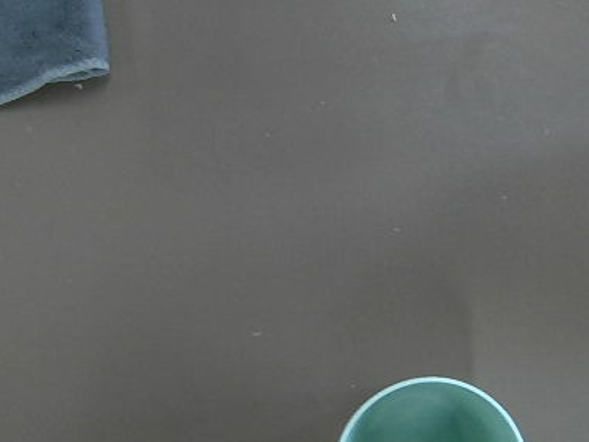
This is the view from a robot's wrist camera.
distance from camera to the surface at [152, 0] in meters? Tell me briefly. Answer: It's 0.415 m away.
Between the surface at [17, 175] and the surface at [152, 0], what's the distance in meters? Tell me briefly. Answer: Straight line: 0.124 m.
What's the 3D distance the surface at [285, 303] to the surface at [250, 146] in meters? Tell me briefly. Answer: About 0.088 m.
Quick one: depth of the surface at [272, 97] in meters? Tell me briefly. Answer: Its depth is about 0.399 m.
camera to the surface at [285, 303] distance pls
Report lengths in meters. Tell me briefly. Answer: It's about 0.383 m away.
